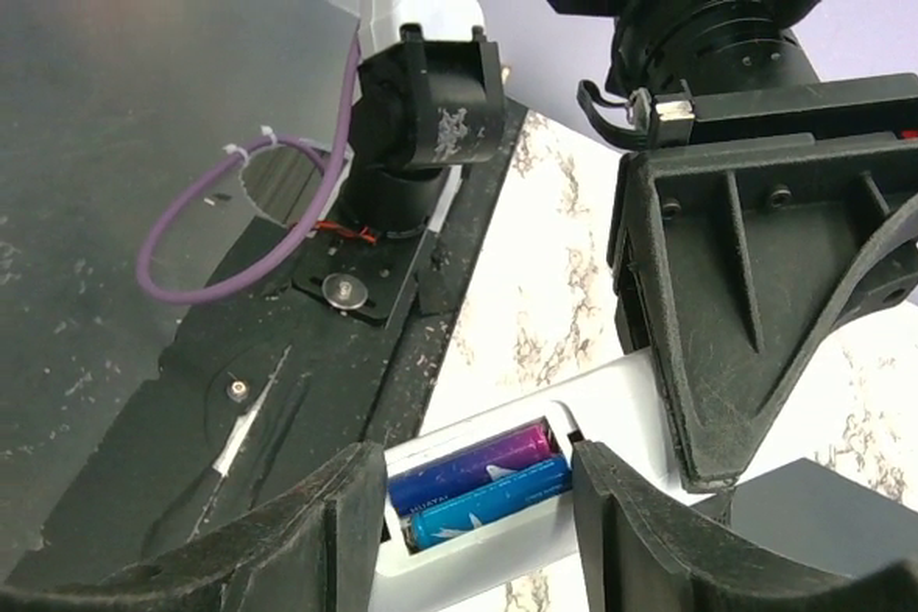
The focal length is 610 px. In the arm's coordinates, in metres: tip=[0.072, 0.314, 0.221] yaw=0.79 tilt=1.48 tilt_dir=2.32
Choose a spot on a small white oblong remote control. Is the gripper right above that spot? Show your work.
Small white oblong remote control: pixel (455, 584)
Where the gripper would land: (467, 470)
Error right in the image ≈ 0.003 m
Error up in the image ≈ -0.025 m
Image right, in the arm's axes = (cos(yaw), sin(yaw)) = (cos(0.79), sin(0.79)) = (0.704, 0.710)
Image up, in the arm's axes = (-sin(yaw), cos(yaw)) = (-0.710, 0.704)
Move = error right × image right + error up × image up = 0.003 × (0.704, 0.710) + (-0.025) × (-0.710, 0.704) = (0.020, -0.015) m
Goal = tip + move = (0.072, 0.314) + (0.020, -0.015) = (0.092, 0.299) m
Distance to move = √(0.020² + (-0.015)²) = 0.025 m
Lined up (within 0.02 m)? 0.025 ≥ 0.02, so no
